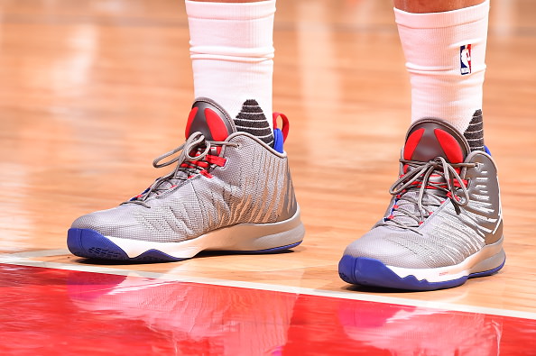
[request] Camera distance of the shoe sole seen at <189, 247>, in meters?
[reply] 2.4 meters
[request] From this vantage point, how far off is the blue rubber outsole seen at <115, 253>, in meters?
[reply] 2.3 meters
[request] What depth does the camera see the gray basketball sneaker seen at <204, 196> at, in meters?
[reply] 2.4 meters
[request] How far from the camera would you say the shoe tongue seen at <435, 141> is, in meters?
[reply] 2.3 meters
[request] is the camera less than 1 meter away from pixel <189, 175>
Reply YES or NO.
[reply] NO
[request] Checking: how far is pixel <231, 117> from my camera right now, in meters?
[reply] 2.4 meters
